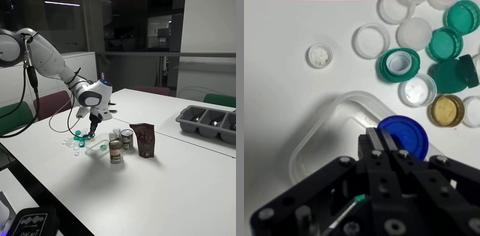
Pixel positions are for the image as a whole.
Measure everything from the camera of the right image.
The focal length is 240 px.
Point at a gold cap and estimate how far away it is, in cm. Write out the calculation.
Pixel: (446, 111)
Endpoints: (443, 94), (451, 127)
Size in pixels = √((451 - 443)² + (127 - 94)²) = 34 px
True size ≈ 4.0 cm
Depth = focal length · true size / size in pixels = 240 · 4.0 / 34 = 28.2 cm
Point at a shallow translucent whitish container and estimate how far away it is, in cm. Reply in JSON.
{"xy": [331, 137], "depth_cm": 27.4}
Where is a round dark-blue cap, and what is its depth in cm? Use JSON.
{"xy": [407, 134], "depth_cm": 17.3}
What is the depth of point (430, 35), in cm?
28.4
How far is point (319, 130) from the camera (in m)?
0.272
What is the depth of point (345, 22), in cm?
27.7
